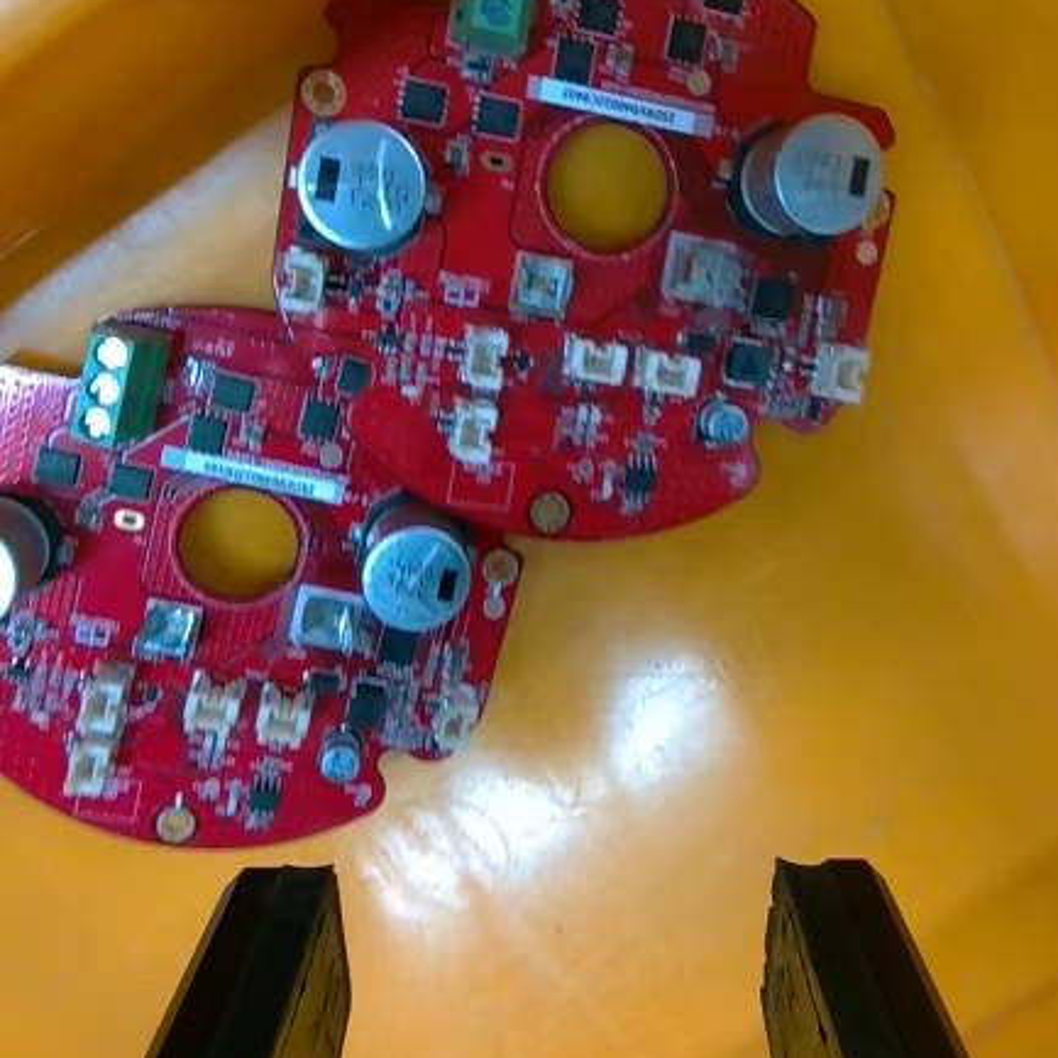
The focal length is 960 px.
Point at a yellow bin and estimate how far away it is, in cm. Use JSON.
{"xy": [963, 636], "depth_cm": 19.2}
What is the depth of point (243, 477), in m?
0.151
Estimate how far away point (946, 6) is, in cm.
13.6
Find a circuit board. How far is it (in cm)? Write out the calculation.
Pixel: (111, 685)
Opposite edges: (260, 313), (260, 841)
Size in pixels = 841 − 313 = 528 px
Real size ≈ 9.0 cm
Depth = focal length × real size / size in pixels = 960 × 9.0 / 528 = 16.4 cm
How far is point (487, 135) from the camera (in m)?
0.138
